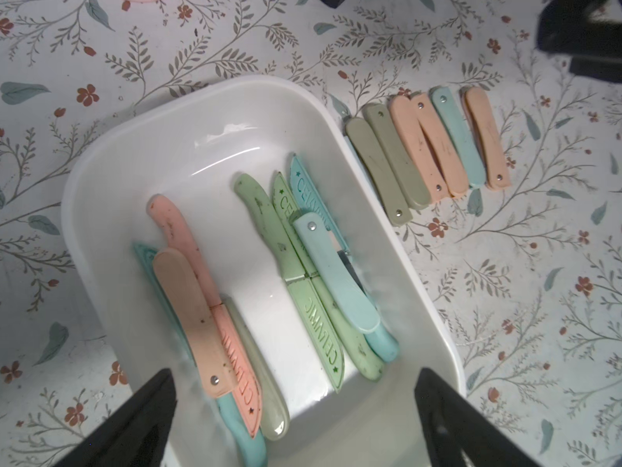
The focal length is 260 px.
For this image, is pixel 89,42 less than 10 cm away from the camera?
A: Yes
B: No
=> B
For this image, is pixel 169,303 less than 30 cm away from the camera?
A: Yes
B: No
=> A
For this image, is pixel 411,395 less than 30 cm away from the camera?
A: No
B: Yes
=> B
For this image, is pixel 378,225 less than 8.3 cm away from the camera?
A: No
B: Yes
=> A
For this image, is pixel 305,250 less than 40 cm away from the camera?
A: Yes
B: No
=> A
